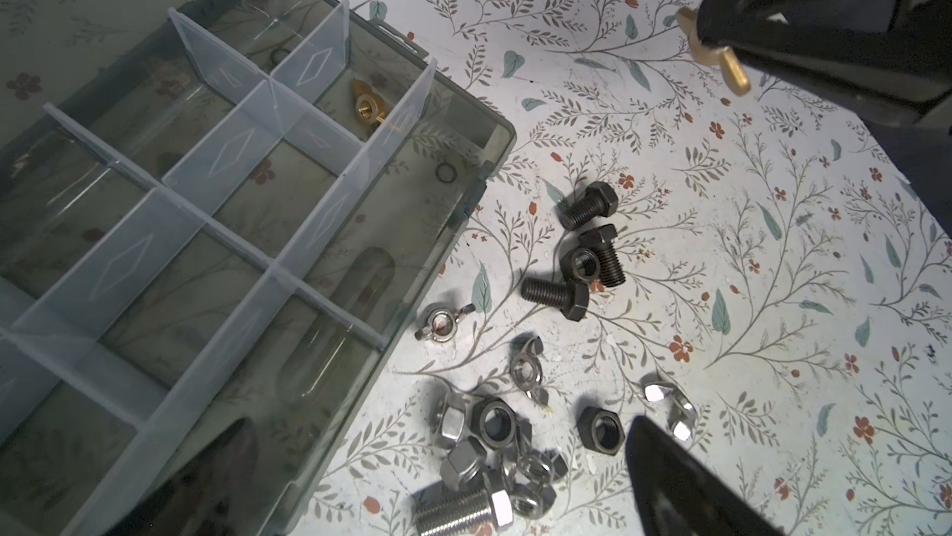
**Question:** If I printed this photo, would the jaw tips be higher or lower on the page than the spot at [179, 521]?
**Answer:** In the photo, the jaw tips appear higher than the spot at [179, 521].

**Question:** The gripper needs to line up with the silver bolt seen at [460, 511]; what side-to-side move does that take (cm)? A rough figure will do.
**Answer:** 1 cm right, more or less.

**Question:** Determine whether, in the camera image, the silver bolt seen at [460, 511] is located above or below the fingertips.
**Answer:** In the camera image, the silver bolt seen at [460, 511] is below the fingertips.

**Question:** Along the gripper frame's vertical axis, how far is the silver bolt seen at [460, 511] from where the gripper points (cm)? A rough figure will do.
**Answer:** It's 12 cm down in the gripper's frame.

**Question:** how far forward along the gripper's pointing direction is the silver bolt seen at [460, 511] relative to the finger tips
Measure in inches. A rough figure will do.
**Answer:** About 2 in.

